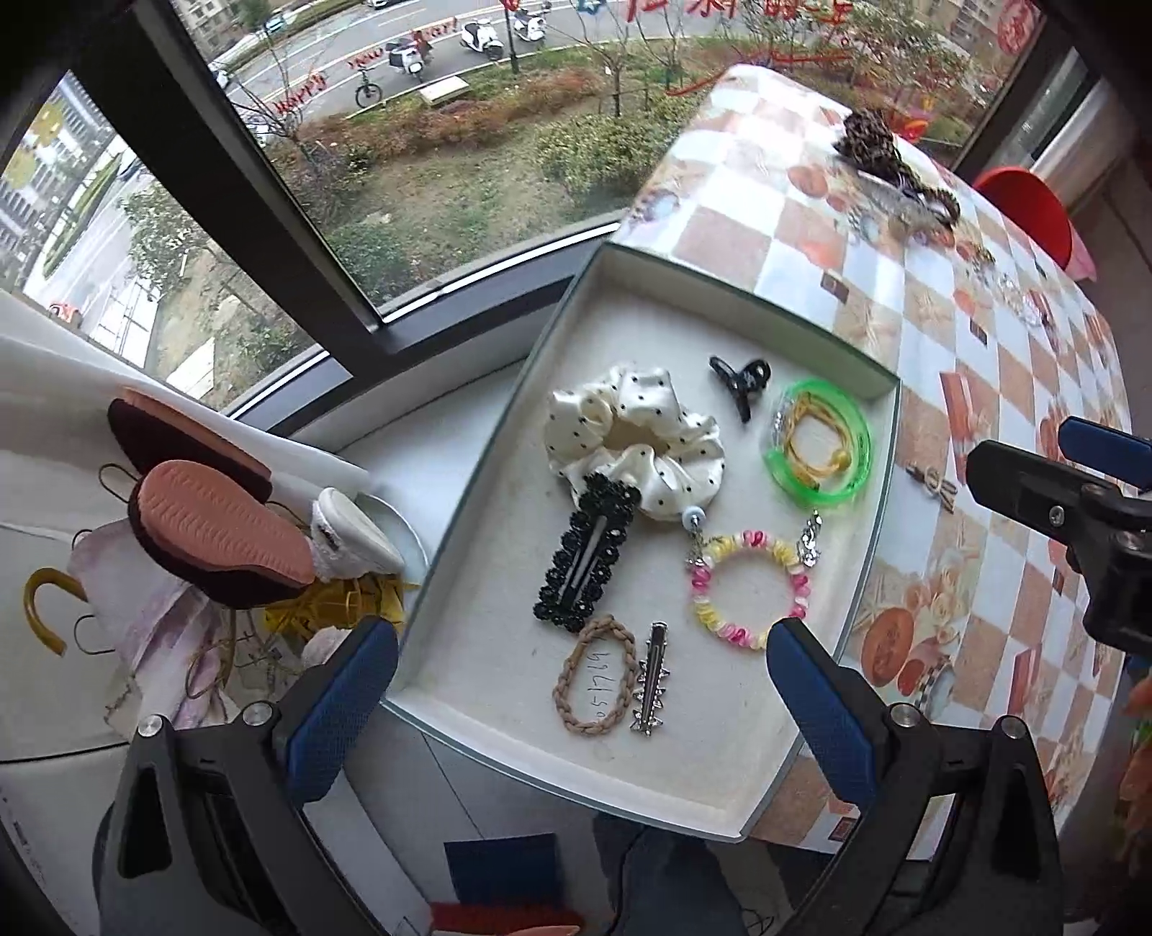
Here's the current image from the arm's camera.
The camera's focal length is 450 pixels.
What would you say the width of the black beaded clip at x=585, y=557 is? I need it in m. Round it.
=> 0.03 m
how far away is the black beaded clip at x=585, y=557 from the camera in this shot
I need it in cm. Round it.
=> 22 cm
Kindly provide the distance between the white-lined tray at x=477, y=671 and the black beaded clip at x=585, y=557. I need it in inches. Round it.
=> 4 in
